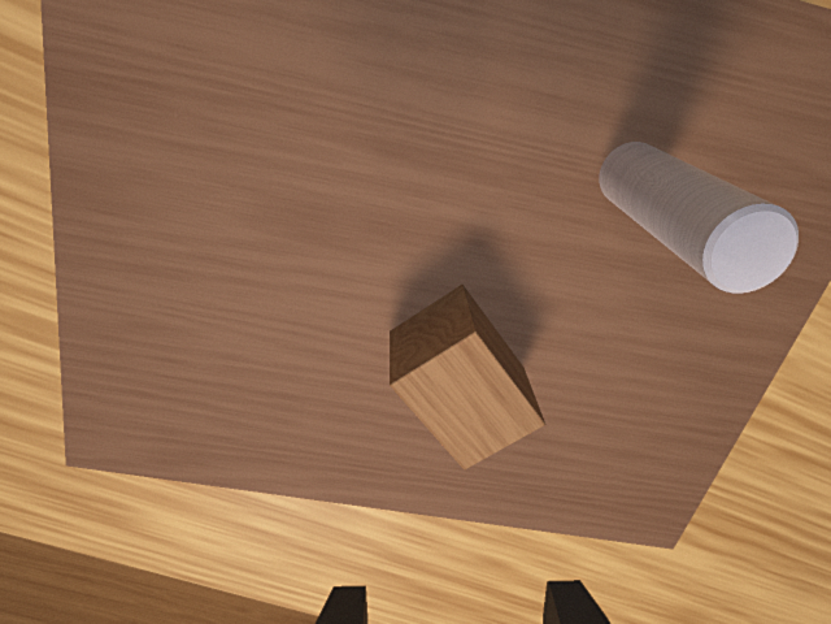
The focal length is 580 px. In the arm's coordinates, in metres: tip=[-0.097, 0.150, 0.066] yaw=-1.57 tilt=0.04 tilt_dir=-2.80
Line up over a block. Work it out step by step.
Block: pixel (462, 378)
Where the gripper would land: (431, 377)
Gap right in the picture ≈ 0.011 m
Gap up in the picture ≈ 0.000 m
Picture right, in the arm's axes = (cos(yaw), sin(yaw)) = (cos(-1.57), sin(-1.57)) = (0.001, -1.000)
Picture up, in the arm's axes = (-sin(yaw), cos(yaw)) = (1.000, 0.001)
Move = gap right × picture right + gap up × picture up = 0.011 × (0.001, -1.000) + 0.000 × (1.000, 0.001) = (0.000, -0.011) m
New position = tip + move = (-0.097, 0.150) + (0.000, -0.011) = (-0.097, 0.139) m
Length of the move = √(0.000² + (-0.011)²) = 0.011 m
Lined up already (within 0.02 m)? 0.011 < 0.02, so yes
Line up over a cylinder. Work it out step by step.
Cylinder: pixel (701, 217)
Where the gripper would land: (431, 377)
Gap right in the picture ≈ 0.066 m
Gap up in the picture ≈ 0.068 m
Picture right, in the arm's axes = (cos(yaw), sin(yaw)) = (cos(-1.57), sin(-1.57)) = (0.001, -1.000)
Picture up, in the arm's axes = (-sin(yaw), cos(yaw)) = (1.000, 0.001)
Move = gap right × picture right + gap up × picture up = 0.066 × (0.001, -1.000) + 0.068 × (1.000, 0.001) = (0.068, -0.066) m
New position = tip + move = (-0.097, 0.150) + (0.068, -0.066) = (-0.029, 0.084) m
Length of the move = √(0.068² + (-0.066)²) = 0.095 m
Lined up already (within 0.02 m)? 0.095 ≥ 0.02, so no
